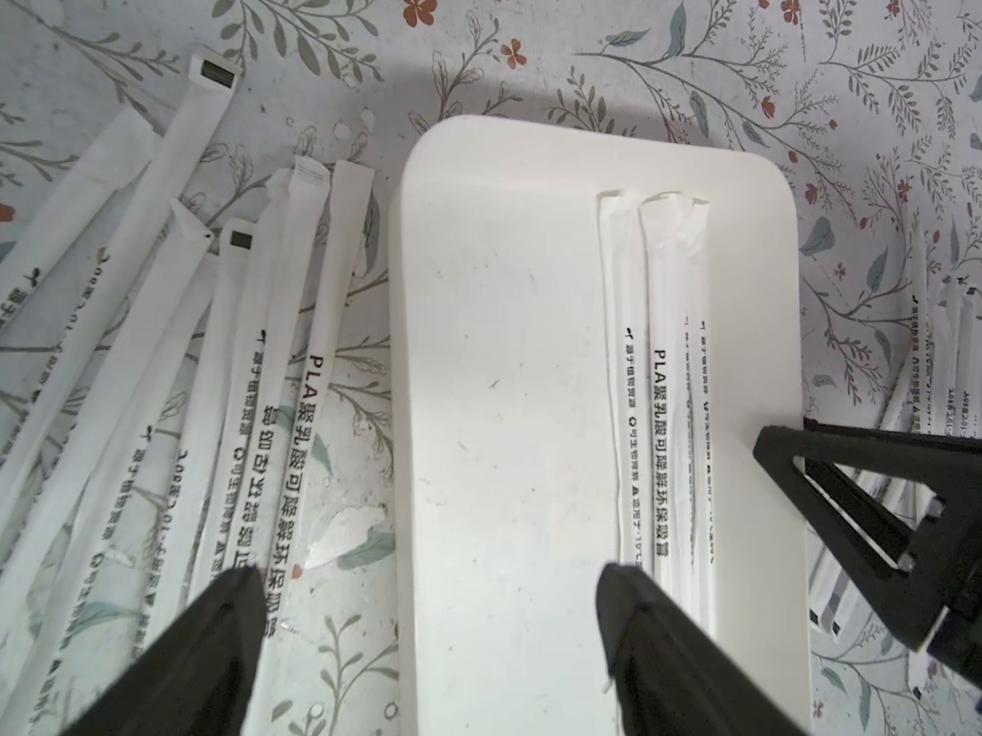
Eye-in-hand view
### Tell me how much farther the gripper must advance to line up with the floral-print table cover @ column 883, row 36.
29.5 cm

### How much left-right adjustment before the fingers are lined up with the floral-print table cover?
28.4 cm right

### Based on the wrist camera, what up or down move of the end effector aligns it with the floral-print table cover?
9.6 cm up

